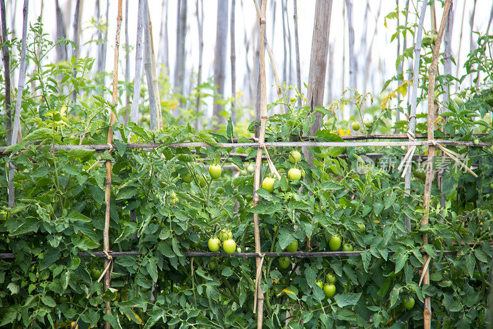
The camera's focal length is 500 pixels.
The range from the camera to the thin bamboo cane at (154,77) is 2.1 m.
